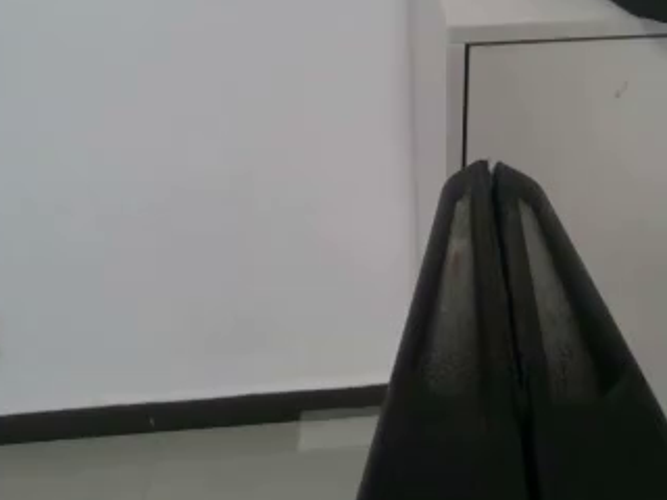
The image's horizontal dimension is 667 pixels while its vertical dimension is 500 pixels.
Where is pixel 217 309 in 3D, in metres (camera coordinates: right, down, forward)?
(-0.122, 0.063, 0.778)

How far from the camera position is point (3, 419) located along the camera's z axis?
89.2 cm

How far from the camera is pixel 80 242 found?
2.337 ft

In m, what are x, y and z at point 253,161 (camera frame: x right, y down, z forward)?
(-0.071, -0.083, 0.644)

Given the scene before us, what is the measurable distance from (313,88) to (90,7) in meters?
0.182

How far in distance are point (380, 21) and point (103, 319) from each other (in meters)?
0.451

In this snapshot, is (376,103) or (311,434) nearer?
(376,103)

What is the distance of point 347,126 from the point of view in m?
0.617

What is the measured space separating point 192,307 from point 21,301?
0.562 feet

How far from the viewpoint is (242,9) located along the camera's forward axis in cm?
54.9

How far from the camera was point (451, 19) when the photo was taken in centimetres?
29.1

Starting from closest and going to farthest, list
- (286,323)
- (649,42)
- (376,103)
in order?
(649,42) → (376,103) → (286,323)

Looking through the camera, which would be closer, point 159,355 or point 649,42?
point 649,42

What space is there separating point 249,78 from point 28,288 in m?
0.343

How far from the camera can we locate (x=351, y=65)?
57.8 cm

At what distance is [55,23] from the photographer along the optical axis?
0.563 metres

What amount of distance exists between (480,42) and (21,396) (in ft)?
2.515

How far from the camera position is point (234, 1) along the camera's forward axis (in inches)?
21.48

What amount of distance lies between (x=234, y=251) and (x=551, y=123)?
45.0 cm

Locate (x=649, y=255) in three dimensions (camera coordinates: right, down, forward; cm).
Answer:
(19.1, 0.3, 39.2)

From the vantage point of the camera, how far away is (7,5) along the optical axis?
0.554 m

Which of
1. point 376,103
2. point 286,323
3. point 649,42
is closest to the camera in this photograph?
point 649,42

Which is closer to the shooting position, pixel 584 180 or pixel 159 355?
pixel 584 180
